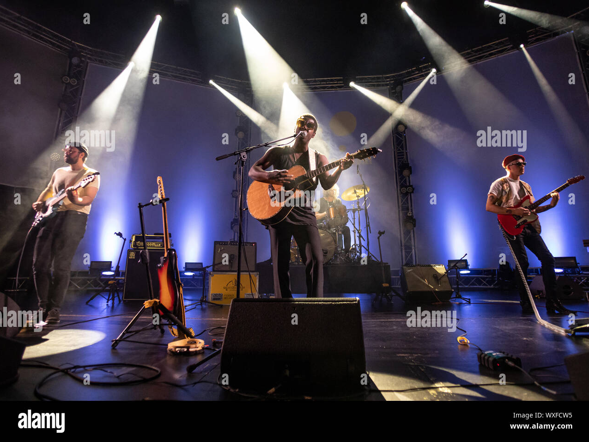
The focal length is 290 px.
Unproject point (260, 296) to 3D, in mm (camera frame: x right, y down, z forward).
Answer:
(-766, 1682, 6518)

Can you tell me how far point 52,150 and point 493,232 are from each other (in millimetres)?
13537

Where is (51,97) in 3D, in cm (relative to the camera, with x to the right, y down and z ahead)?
(-715, -364, 857)

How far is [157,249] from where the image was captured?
645 cm

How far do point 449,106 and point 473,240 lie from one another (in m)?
4.64

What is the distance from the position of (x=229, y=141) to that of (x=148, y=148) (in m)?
2.70

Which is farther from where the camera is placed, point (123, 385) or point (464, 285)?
point (464, 285)

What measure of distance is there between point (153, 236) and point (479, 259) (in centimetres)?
958

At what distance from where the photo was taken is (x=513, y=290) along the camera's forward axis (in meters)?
8.65

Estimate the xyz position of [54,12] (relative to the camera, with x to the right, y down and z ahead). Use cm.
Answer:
(-661, -576, 803)

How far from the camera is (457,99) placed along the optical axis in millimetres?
9891

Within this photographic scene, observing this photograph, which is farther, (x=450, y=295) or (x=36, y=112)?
(x=36, y=112)

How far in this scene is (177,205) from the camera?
31.3 ft

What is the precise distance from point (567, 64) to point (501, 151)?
2.85m

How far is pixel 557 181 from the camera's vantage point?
854cm

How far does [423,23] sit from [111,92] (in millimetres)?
10022

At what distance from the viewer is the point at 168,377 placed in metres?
1.77

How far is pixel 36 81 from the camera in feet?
27.3

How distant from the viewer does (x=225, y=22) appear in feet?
28.5

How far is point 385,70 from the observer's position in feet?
33.5
